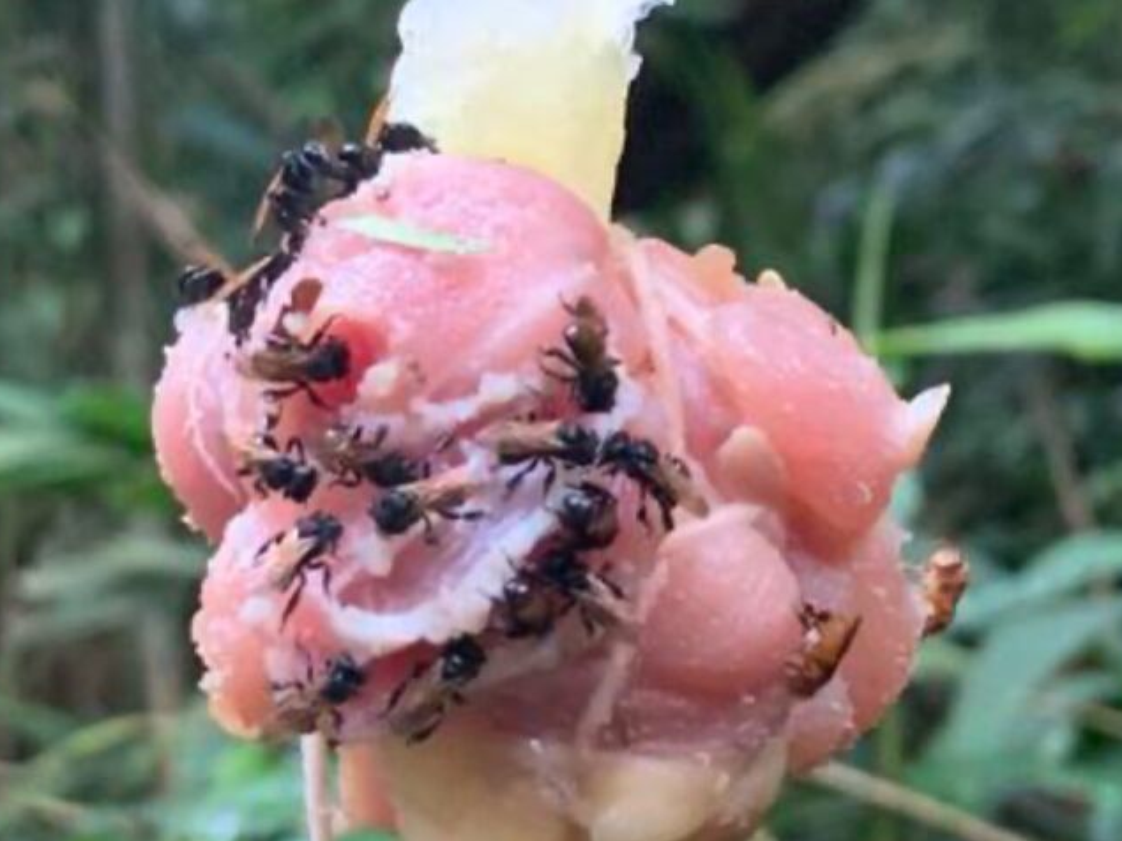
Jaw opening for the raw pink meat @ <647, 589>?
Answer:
It's about 6.4 centimeters across.
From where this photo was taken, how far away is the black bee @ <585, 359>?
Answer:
That's 31.4 centimeters.
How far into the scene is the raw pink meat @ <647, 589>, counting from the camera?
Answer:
31.6 centimeters.
